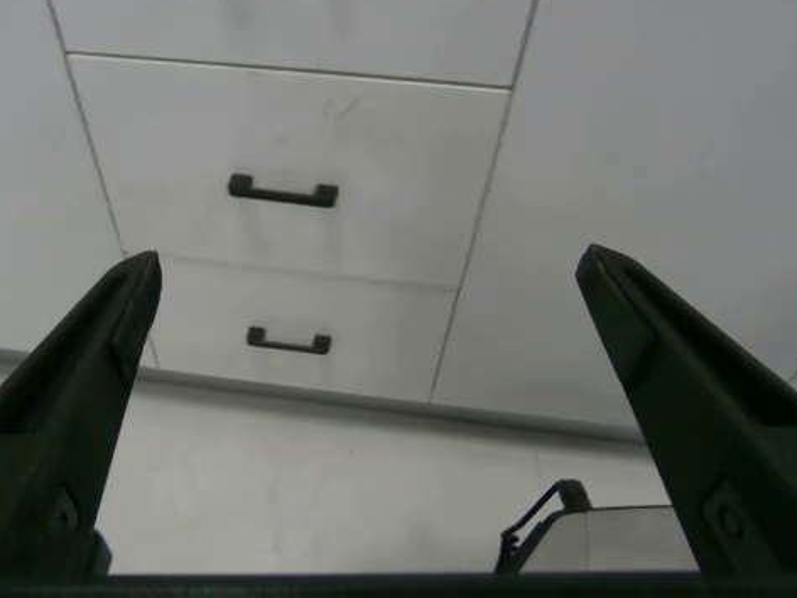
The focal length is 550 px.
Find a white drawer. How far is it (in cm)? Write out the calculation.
Position in the image: (439, 34)
Edge pixels: (65, 38), (520, 38)
Apparent size = 520 - 65 = 455 px
Physical size ~ 36.1 cm
Distance from the camera = focal length * physical size / apparent size = 550 * 36.1 / 455 = 43.6 cm
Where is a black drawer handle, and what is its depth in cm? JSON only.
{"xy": [240, 184], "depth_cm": 51.0}
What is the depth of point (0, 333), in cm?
71.3
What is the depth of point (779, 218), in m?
0.487
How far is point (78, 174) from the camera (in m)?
0.533
